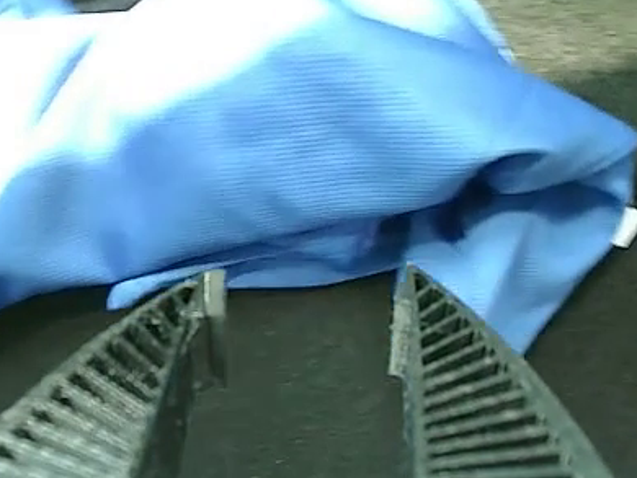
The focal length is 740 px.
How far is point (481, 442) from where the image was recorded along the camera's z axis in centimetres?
9.6

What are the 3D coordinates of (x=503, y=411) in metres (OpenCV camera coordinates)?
(0.024, 0.023, 0.100)

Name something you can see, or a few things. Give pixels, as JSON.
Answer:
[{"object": "blue shirt", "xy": [255, 124]}]

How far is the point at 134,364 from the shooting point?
0.352 ft

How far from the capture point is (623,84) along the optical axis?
0.27m

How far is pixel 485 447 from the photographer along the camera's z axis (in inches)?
3.73

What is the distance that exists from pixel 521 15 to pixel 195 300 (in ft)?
0.63

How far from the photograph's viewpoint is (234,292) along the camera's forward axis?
0.887 feet

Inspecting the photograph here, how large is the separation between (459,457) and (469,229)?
0.536ft

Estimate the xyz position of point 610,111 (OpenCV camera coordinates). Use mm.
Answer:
(103, -45, 267)

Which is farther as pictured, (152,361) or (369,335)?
(369,335)

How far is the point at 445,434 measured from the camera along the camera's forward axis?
0.318 ft

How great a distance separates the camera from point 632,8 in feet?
0.87

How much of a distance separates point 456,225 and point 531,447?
0.16 metres

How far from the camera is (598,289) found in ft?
0.88

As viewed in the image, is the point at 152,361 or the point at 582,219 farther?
the point at 582,219

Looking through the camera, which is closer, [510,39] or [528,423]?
[528,423]

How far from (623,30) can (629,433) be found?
5.59 inches
